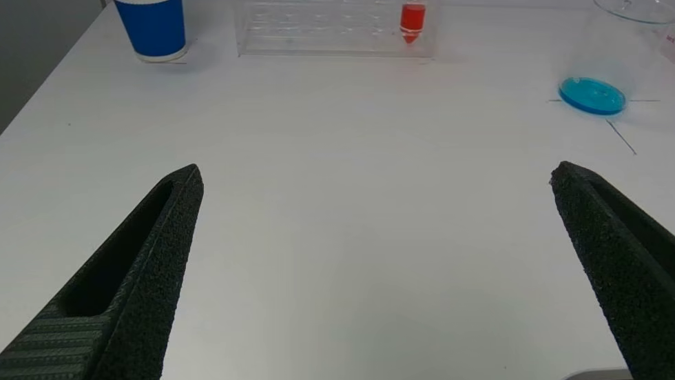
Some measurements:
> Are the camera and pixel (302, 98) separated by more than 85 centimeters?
No
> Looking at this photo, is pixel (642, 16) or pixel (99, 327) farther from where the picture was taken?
Pixel (642, 16)
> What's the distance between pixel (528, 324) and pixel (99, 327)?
Approx. 27.9 centimeters
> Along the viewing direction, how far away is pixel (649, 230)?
Approx. 9.1 centimeters
